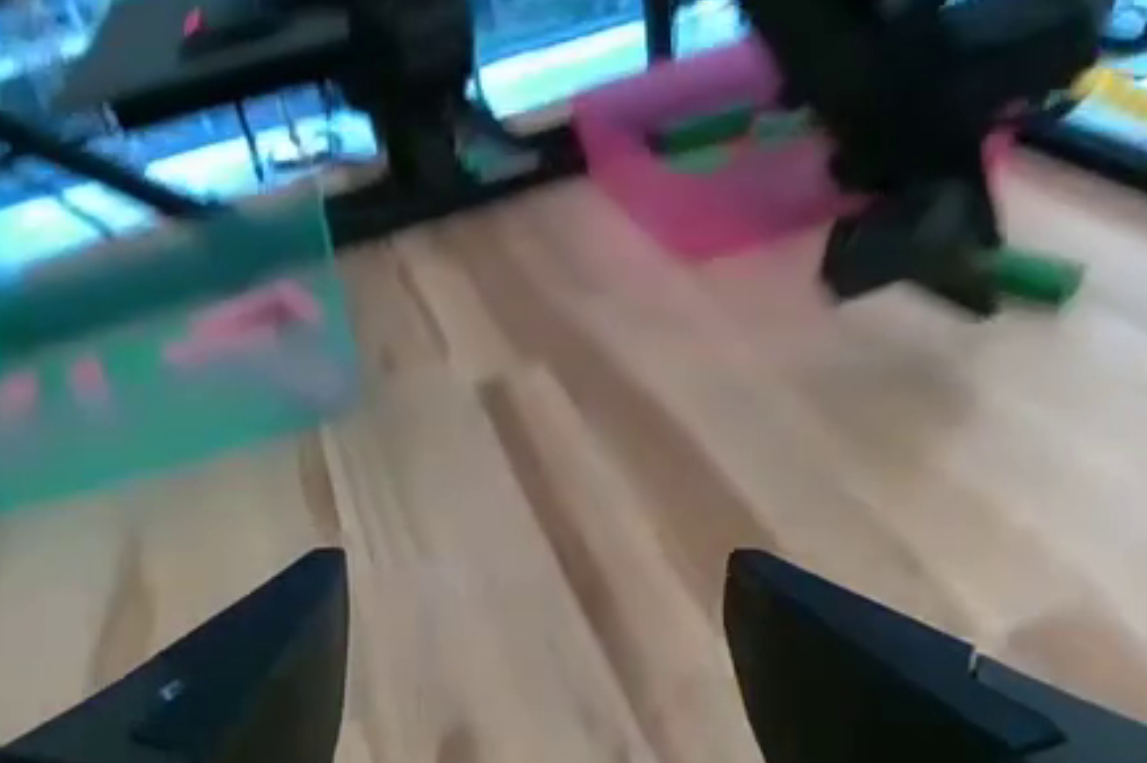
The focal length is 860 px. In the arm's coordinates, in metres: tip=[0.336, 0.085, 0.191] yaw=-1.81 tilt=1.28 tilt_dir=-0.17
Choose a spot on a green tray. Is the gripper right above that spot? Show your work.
Green tray: pixel (206, 372)
Going straight down, the gripper lands: below the picture
Error right in the picture: about -0.190 m
Error up in the picture: about 0.306 m
Picture right, in the arm's axes = (cos(yaw), sin(yaw)) = (cos(-1.81), sin(-1.81)) = (-0.237, -0.972)
Picture up, in the arm's axes = (-sin(yaw), cos(yaw)) = (0.972, -0.237)
Move = error right * picture right + error up * picture up = -0.190 * (-0.237, -0.972) + 0.306 * (0.972, -0.237) = (0.342, 0.112) m
Target = tip + move = (0.336, 0.085) + (0.342, 0.112) = (0.678, 0.197) m
Length of the move = sqrt(0.342^2 + 0.112^2) = 0.360 m
Lined up (within 0.02 m)? 0.360 >= 0.02, so no
